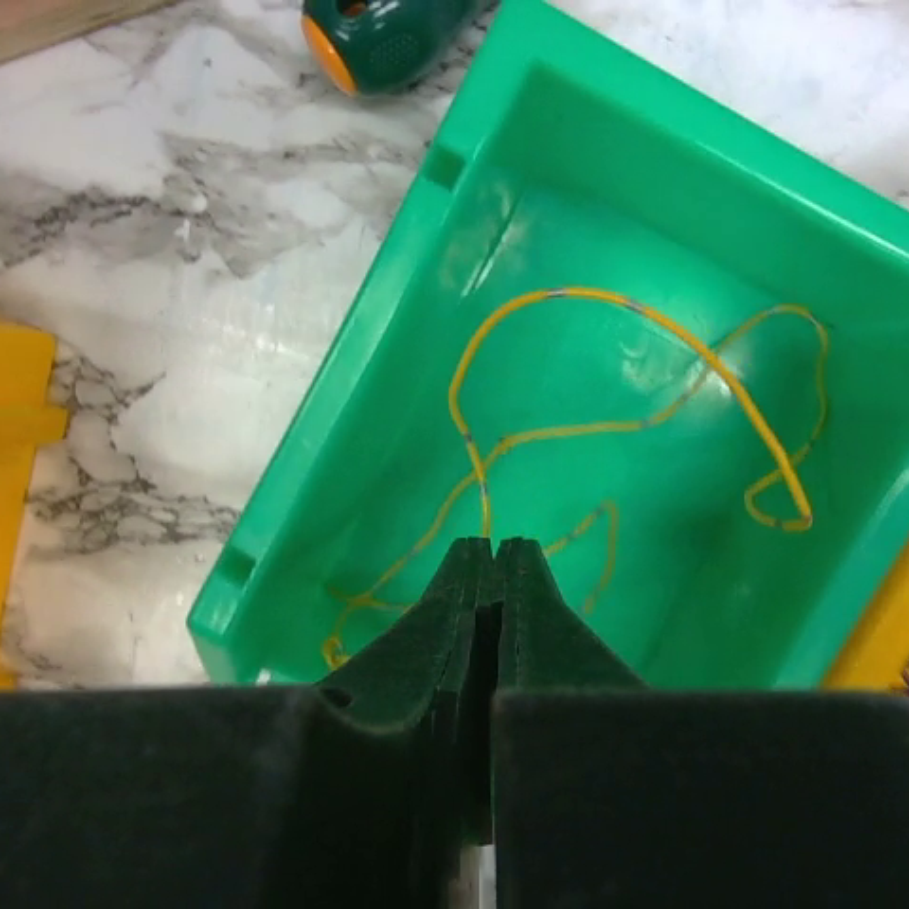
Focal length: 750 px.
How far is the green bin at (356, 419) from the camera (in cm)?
15.0
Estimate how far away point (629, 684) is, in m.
0.078
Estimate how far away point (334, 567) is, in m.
0.228
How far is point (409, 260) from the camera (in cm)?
14.2
